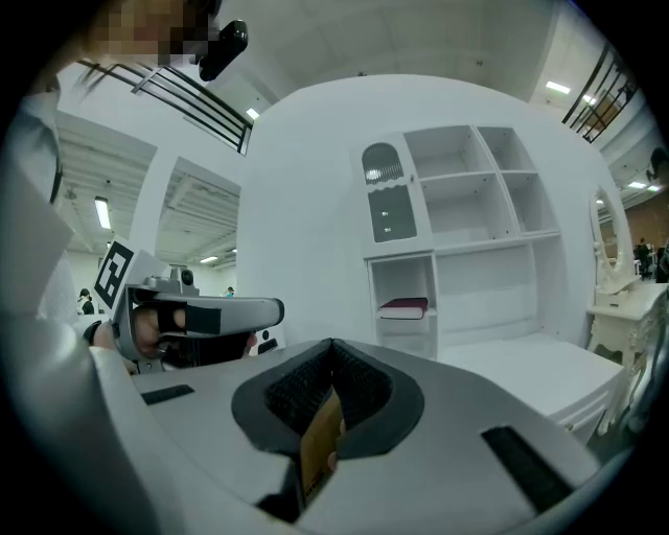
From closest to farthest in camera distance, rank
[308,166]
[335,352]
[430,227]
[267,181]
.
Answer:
1. [335,352]
2. [430,227]
3. [308,166]
4. [267,181]

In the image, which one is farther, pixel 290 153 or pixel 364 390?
pixel 290 153

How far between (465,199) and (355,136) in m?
0.875

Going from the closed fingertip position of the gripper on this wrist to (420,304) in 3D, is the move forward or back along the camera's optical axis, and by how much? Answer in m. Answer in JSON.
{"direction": "forward", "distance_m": 0.439}

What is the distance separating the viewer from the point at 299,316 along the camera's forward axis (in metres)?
1.092

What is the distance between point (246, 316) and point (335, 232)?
0.948 m

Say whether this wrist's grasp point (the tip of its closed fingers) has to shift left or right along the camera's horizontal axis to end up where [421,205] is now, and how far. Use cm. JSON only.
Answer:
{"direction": "right", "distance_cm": 37.3}

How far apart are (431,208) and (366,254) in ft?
1.665

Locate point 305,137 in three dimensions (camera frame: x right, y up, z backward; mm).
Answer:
(-267, 1158, -1211)

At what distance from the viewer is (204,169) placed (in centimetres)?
120.4

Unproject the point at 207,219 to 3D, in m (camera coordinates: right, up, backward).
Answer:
(-2.320, 0.793, -2.368)

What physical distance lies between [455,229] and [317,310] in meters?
0.973

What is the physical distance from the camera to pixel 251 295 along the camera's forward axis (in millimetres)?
1343

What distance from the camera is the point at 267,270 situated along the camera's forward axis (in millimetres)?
1270

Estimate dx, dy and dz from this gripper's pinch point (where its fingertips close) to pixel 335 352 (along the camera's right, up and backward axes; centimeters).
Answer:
(0.7, -0.8, 0.6)

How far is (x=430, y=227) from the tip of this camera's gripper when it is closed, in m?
0.646

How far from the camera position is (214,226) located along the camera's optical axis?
262.9 cm

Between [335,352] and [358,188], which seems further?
[358,188]

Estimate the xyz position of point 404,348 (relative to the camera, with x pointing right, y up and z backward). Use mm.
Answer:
(388, -478, -783)

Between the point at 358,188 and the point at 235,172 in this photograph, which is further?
the point at 235,172

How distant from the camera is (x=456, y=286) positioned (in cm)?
71.5

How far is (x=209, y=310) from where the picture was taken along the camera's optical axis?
0.093 meters

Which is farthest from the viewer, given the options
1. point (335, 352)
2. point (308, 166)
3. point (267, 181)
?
point (267, 181)

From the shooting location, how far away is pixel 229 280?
410.0 cm

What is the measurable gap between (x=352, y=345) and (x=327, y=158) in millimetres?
1314

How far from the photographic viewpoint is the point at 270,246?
4.181 ft

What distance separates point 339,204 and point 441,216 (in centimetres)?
63.5
